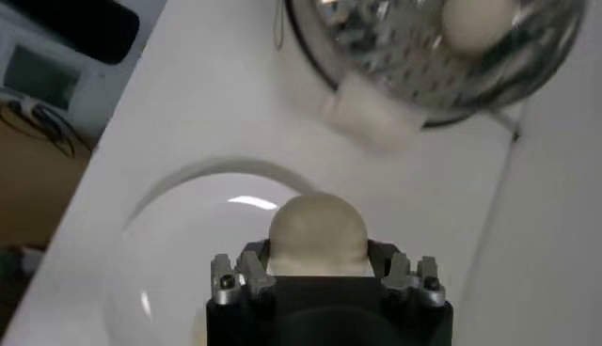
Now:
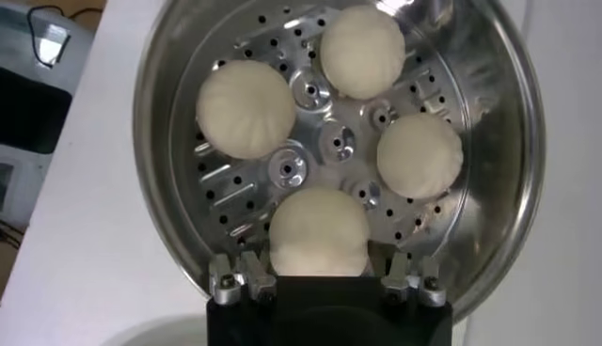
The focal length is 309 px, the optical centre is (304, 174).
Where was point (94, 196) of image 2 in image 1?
[192, 48]
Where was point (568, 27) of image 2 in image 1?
out of view
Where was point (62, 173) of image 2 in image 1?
[169, 24]
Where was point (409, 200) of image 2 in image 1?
[465, 55]
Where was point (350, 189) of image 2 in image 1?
[421, 33]
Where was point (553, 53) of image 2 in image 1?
out of view
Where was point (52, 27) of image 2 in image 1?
out of view
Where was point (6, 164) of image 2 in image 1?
[75, 69]
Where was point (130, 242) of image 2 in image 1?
[215, 91]
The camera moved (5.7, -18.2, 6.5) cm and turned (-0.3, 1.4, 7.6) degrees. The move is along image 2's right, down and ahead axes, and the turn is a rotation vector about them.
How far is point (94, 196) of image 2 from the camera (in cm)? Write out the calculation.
Match in image 1: (192, 48)
Lens distortion: small
With the camera's turn undone = (192, 48) rotated by (0.3, -1.4, -7.6) degrees = (167, 61)
Shift in y = 61 - 196 = -135 px
Pixels from centre = 61 - 174 = -113 px
Depth = (focal length × move down - pixels from centre × move ahead) / shift = (309 × (-18.2) - (-113) × 6.5) / (-135) = (-5623.8 - (-734.5)) / (-135) = -4889.3 / (-135) = 36.2 cm
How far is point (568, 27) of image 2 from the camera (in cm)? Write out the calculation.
Match in image 1: out of view, so can't triangulate
Depth by eye ≈ 43.7 cm
